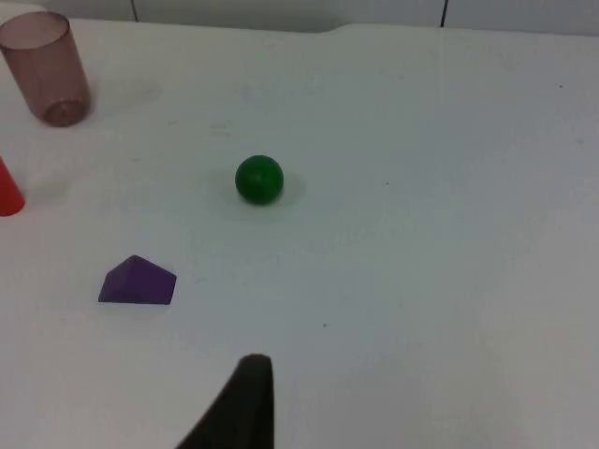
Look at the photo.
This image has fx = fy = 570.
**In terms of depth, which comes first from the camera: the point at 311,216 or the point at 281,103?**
The point at 311,216.

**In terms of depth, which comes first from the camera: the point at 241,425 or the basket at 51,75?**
The point at 241,425.

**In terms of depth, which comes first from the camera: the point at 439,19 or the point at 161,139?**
The point at 161,139.

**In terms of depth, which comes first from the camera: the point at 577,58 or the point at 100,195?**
The point at 100,195.

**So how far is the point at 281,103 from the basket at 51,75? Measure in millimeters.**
234 mm.

